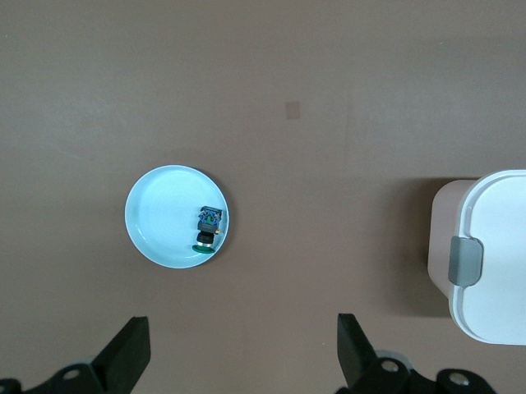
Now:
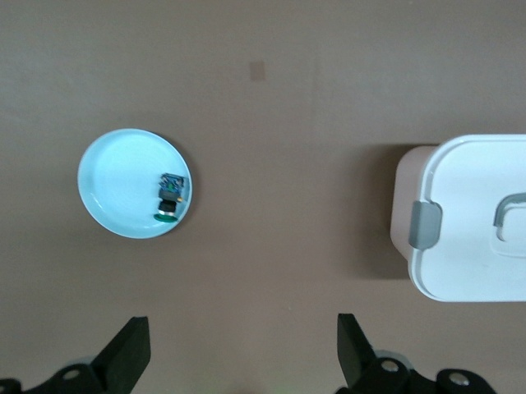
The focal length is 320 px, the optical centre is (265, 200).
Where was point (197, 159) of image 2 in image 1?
[235, 193]
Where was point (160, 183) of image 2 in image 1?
[199, 215]
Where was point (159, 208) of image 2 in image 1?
[197, 239]
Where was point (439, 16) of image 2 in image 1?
[470, 54]
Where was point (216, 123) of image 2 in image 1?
[253, 159]
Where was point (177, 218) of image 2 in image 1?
[213, 249]
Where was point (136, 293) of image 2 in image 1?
[173, 322]
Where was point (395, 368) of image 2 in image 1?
on the gripper
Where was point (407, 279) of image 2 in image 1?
[448, 318]
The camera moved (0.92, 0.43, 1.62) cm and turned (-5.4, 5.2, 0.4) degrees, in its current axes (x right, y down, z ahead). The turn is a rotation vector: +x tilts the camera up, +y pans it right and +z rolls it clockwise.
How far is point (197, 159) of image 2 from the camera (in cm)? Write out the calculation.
In image 1: (235, 193)
Lens distortion: small
Without the rotation = (235, 193) rotated by (5.4, -5.2, -0.4) degrees = (205, 163)
Parallax in x = 205 - 197 = 8 px, too small to triangulate
Depth ~ 53.7 cm
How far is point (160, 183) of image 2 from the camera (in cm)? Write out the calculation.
In image 1: (199, 215)
Lens distortion: small
Without the rotation = (199, 215) rotated by (5.4, -5.2, -0.4) degrees = (168, 185)
Parallax in x = 168 - 160 = 8 px, too small to triangulate
Depth ~ 51.6 cm
